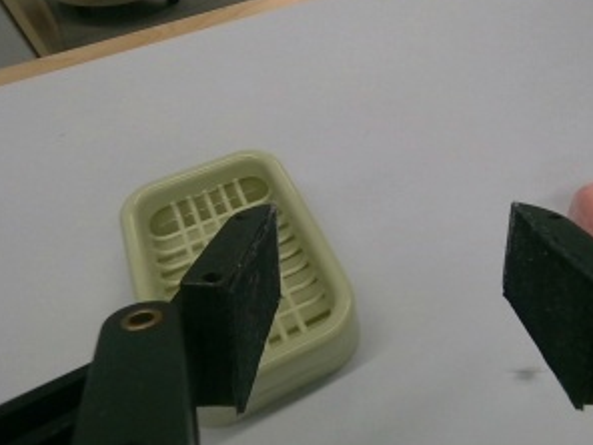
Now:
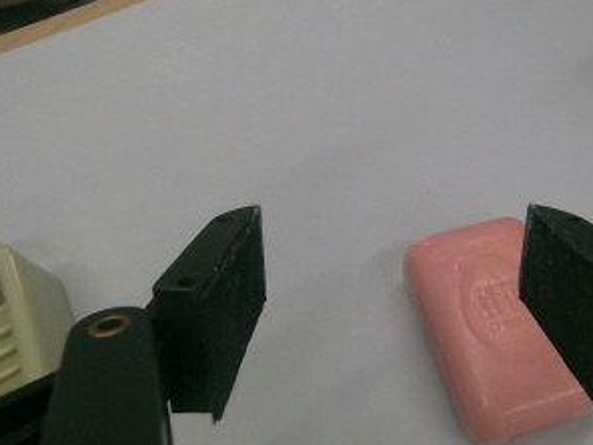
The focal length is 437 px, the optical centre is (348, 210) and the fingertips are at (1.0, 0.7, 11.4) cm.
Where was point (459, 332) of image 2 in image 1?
out of view
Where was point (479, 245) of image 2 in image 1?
out of view
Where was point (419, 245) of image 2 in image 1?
[587, 188]
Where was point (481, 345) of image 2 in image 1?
out of view
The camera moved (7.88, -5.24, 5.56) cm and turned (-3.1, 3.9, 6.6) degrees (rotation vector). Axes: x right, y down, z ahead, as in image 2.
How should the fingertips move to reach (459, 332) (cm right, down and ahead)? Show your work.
Match in image 1: out of view, so can't triangulate
Depth ≈ 15.4 cm
Right of the camera = (x - centre x) * depth / focal length = (459 - 348) * 15.4 / 437 = 3.9 cm
Down from the camera = (y - centre y) * depth / focal length = (332 - 210) * 15.4 / 437 = 4.3 cm
From the fingertips = (right, down, depth) - fingertips = (3.9, 4.3, 15.4) - (1.0, 0.7, 11.4) = (2.9, 3.6, 4.0) cm
Is that point where the fingertips would close? no
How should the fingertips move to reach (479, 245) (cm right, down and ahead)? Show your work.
Match in image 1: out of view, so can't triangulate
Depth ≈ 17.3 cm
Right of the camera = (x - centre x) * depth / focal length = (479 - 348) * 17.3 / 437 = 5.2 cm
Down from the camera = (y - centre y) * depth / focal length = (245 - 210) * 17.3 / 437 = 1.4 cm
From the fingertips = (right, down, depth) - fingertips = (5.2, 1.4, 17.3) - (1.0, 0.7, 11.4) = (4.2, 0.7, 5.9) cm
Is that point where the fingertips would close? no
